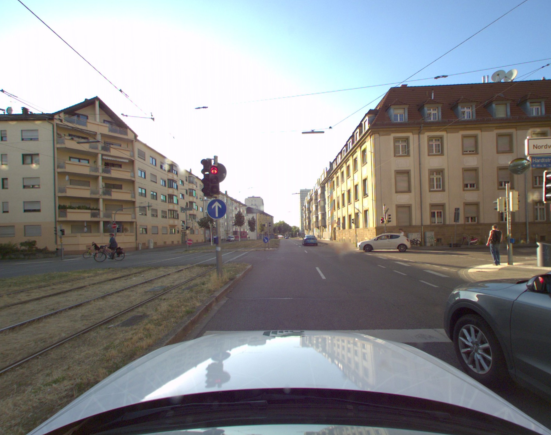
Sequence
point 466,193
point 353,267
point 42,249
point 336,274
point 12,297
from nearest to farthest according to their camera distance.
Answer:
point 12,297
point 336,274
point 353,267
point 466,193
point 42,249

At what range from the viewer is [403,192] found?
24.9 meters

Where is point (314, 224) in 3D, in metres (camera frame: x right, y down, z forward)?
(10.09, 1.90, 63.78)

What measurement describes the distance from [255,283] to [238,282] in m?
0.55

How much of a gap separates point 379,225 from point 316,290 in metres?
20.3

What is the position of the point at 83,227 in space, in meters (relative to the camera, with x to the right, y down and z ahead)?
(-23.92, 1.38, 32.23)

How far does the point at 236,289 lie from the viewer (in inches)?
270

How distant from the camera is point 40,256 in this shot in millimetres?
26406

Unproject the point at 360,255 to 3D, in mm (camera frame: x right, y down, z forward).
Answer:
(5816, 2548, 16992)

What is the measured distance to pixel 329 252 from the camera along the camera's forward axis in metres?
20.5

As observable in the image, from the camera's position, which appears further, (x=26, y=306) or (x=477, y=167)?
(x=477, y=167)

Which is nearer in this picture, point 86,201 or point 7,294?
point 7,294

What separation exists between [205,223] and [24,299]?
3129 cm

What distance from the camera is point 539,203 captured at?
80.0ft

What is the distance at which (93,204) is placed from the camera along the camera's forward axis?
3310 centimetres

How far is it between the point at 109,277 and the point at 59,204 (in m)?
28.8

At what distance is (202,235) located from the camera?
209 feet

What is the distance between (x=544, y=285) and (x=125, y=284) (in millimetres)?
9620

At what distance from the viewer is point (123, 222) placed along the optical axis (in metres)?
35.2

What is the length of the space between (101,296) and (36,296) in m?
2.17

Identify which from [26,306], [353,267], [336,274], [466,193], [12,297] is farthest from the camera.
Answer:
[466,193]

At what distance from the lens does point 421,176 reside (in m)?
24.8

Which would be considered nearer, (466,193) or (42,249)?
(466,193)
